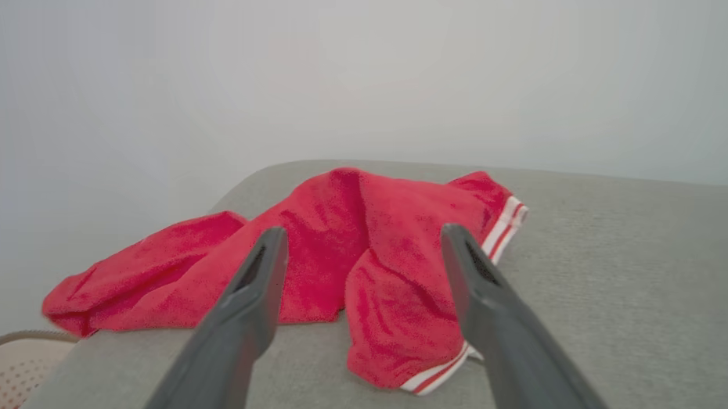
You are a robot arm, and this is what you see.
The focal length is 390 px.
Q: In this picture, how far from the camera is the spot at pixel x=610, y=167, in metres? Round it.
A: About 0.60 m
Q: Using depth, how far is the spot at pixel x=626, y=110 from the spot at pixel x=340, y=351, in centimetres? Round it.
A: About 55 cm
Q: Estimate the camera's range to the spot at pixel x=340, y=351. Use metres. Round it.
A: About 0.26 m
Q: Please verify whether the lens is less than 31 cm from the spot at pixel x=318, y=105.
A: Nope
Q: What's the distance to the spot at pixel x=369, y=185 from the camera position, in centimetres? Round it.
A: About 24 cm
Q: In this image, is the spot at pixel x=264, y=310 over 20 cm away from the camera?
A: Nope
